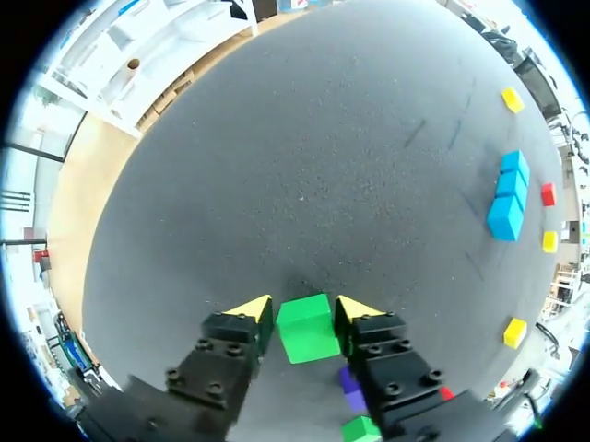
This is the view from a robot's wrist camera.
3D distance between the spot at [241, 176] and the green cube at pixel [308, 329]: 10.3 centimeters
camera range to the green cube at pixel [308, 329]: 9.2 centimeters
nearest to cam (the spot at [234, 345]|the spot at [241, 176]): The spot at [234, 345]
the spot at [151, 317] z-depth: 11.9 centimeters
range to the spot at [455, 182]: 12.3 centimeters
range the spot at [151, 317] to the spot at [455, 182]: 29.0 centimeters
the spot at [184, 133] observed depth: 12.1 centimeters
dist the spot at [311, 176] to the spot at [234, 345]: 10.4 centimeters
